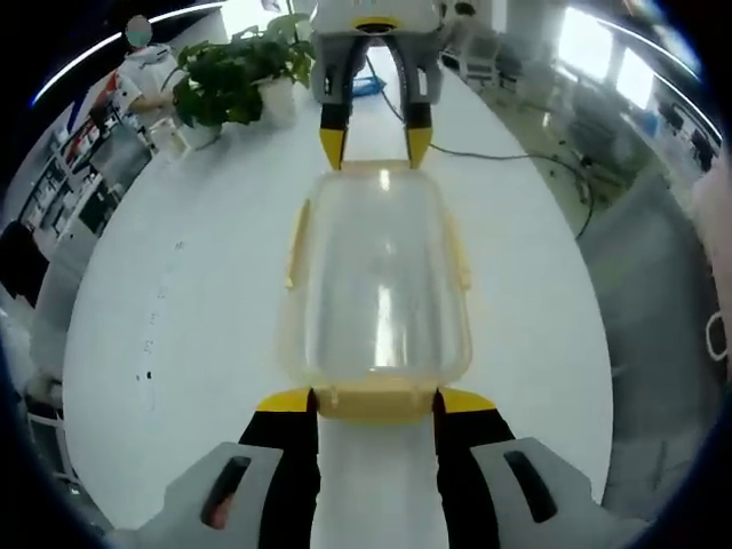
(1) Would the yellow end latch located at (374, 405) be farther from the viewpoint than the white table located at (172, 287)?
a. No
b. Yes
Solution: a
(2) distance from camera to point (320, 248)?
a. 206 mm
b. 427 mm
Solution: a
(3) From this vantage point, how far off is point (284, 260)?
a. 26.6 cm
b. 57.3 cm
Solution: a
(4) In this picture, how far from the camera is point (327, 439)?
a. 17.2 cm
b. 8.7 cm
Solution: a
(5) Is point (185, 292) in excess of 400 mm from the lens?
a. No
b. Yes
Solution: a
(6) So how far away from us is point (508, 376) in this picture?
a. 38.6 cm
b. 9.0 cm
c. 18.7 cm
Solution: c
